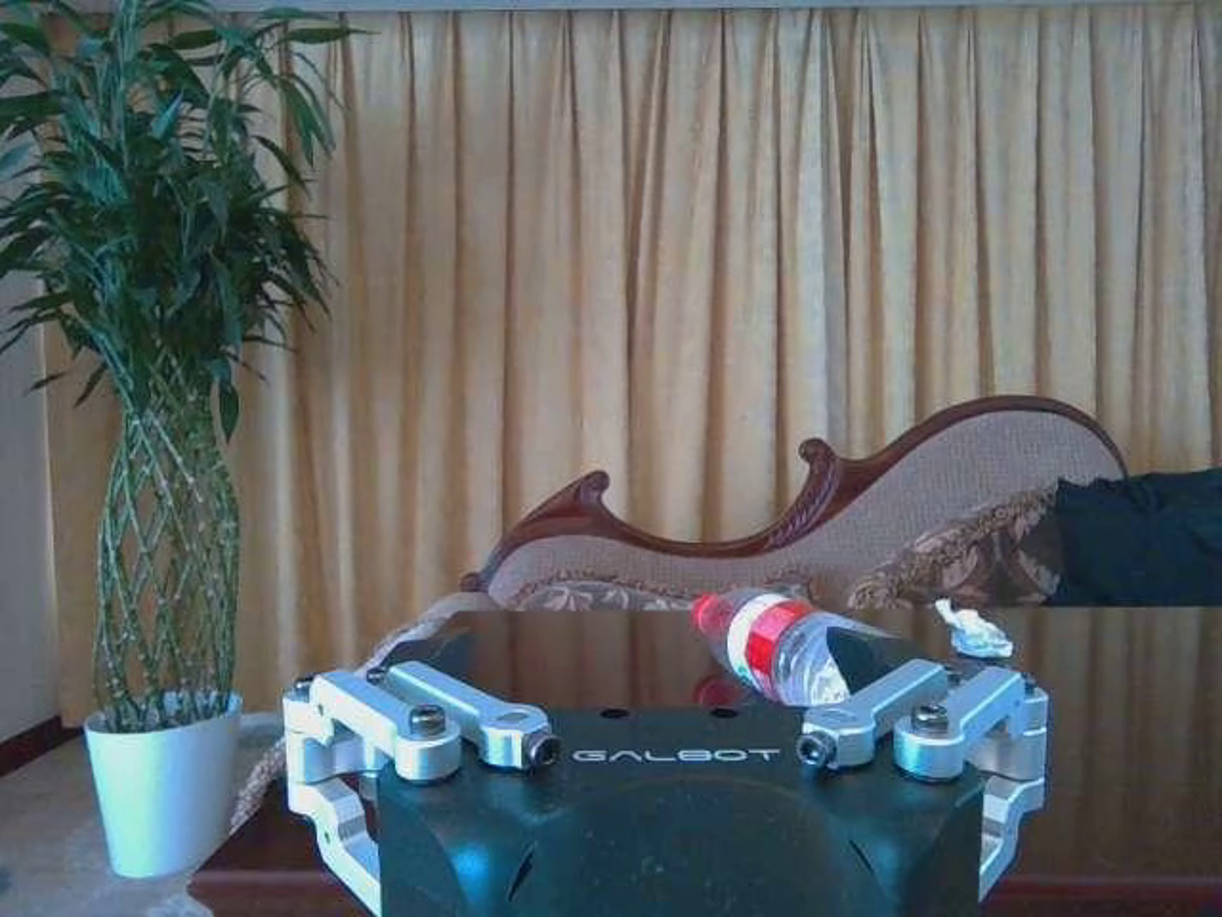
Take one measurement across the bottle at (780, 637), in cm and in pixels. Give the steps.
True span ≈ 6.3 cm
Edges: (756, 692), (797, 599)
Span in pixels = √((797 − 756)² + (692 − 599)²) = 102 px
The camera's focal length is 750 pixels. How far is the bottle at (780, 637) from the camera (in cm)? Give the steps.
Depth = focal length × true span ÷ span in pixels = 750 × 6.3 ÷ 102 = 46.3 cm
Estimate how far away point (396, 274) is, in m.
2.349
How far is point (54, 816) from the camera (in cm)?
189.5
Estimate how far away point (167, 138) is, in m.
1.559
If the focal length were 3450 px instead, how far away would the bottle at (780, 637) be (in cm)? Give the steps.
Depth = focal length × true span ÷ span in pixels = 3450 × 6.3 ÷ 102 = 213.1 cm
